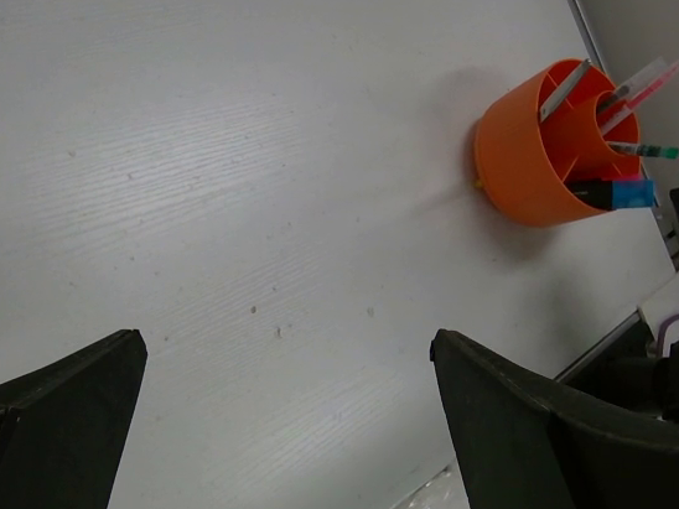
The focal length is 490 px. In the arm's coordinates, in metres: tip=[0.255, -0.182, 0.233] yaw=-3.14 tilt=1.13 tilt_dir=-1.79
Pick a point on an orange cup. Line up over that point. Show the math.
Orange cup: at (524, 161)
Spot straight below the gripper: (170, 363)
Error right in the picture ~ 0.292 m
Error up in the picture ~ 0.182 m
Picture right, in the arm's axes = (cos(yaw), sin(yaw)) = (cos(-3.14), sin(-3.14)) = (-1.000, -0.002)
Picture up, in the arm's axes = (-sin(yaw), cos(yaw)) = (0.002, -1.000)
Move = error right * picture right + error up * picture up = 0.292 * (-1.000, -0.002) + 0.182 * (0.002, -1.000) = (-0.292, -0.183) m
Goal = tip + move = (0.255, -0.182) + (-0.292, -0.183) = (-0.037, -0.365) m
Length of the move = sqrt((-0.292)**2 + (-0.183)**2) = 0.345 m
Already lined up (within 0.02 m)? 0.345 >= 0.02, so no
